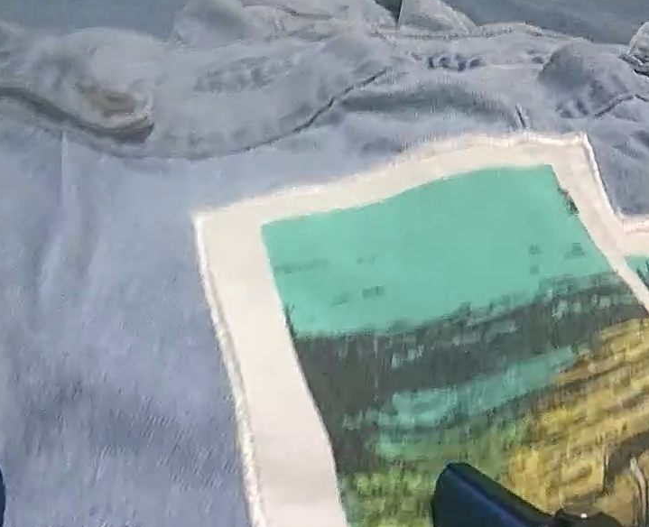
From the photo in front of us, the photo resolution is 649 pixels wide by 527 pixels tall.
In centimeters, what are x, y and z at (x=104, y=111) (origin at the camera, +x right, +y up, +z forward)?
(-10.4, 7.5, 30.9)

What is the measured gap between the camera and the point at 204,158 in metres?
0.30

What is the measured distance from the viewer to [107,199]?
26.5 cm

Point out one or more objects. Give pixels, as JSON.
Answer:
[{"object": "light blue denim jacket", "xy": [36, 286]}]

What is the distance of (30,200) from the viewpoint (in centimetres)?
25.4

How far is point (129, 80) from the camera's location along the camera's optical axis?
343 mm

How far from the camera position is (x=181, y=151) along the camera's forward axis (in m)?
0.30

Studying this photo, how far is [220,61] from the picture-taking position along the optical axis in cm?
38.3

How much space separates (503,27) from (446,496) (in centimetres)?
44.0

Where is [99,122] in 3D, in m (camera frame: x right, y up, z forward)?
(-0.103, 0.068, 0.300)

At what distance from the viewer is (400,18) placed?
46.6 centimetres

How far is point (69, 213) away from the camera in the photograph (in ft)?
0.84
